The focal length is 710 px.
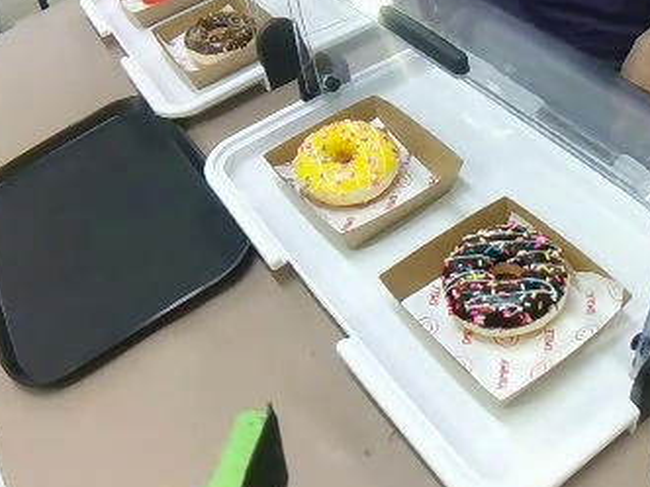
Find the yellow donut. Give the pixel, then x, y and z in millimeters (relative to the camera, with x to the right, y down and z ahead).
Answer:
(347, 161), at (20, -74, 637)

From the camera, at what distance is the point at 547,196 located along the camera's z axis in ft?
1.920

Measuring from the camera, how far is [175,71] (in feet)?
2.758

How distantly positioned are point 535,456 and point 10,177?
0.664 m

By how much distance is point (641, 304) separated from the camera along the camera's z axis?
0.493m

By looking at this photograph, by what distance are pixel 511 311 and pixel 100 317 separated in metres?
0.357

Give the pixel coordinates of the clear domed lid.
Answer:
(598, 100)

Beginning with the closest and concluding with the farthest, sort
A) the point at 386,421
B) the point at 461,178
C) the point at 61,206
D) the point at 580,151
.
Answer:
the point at 580,151, the point at 386,421, the point at 461,178, the point at 61,206

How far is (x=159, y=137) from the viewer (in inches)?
30.30

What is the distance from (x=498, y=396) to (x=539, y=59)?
0.226m

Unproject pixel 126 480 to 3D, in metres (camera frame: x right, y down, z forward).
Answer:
(-0.154, 0.177, 0.502)

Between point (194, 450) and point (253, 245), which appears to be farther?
point (253, 245)

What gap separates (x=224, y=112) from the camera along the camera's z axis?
77.2cm

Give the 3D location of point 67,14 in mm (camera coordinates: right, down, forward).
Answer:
(-424, -357, 1050)

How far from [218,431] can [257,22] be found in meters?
0.530

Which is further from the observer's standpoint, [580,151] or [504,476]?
[504,476]

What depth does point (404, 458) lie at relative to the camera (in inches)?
18.32

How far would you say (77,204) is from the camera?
2.392ft

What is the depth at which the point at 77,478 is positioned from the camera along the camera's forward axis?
51.1cm
